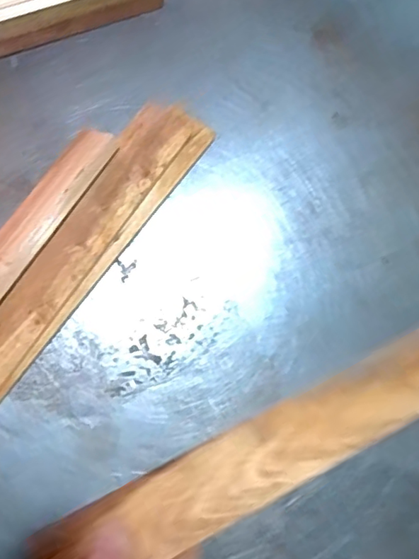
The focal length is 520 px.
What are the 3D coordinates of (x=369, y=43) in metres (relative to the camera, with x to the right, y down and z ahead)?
(0.188, -0.282, 0.617)

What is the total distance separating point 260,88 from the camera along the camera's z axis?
0.581 metres

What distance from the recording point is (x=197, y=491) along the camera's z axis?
1.378 ft

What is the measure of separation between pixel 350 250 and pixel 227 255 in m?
0.131

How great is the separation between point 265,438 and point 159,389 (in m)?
0.114

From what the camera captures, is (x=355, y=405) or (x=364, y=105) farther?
(x=364, y=105)

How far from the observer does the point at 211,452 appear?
43.4 centimetres

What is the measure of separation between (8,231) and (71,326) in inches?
4.41

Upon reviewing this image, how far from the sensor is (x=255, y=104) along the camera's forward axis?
57.4cm

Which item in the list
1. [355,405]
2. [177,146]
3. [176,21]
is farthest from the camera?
[176,21]

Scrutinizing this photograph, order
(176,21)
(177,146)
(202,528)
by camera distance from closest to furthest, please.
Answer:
(202,528)
(177,146)
(176,21)

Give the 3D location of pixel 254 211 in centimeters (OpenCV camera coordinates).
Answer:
(4.6, -7.5, 56.0)

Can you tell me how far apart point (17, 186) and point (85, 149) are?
85 millimetres

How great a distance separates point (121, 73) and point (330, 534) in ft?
1.656

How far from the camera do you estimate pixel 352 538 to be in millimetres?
516

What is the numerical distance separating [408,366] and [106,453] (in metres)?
0.275

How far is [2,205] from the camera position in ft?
1.671

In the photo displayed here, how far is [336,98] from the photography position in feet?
1.968

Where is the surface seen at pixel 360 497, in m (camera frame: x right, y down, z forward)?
(0.133, 0.193, 0.525)

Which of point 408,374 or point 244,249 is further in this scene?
point 244,249

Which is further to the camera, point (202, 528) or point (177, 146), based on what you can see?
point (177, 146)

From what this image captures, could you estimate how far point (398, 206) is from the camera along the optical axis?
0.594m

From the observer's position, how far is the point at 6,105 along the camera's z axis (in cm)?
52.9
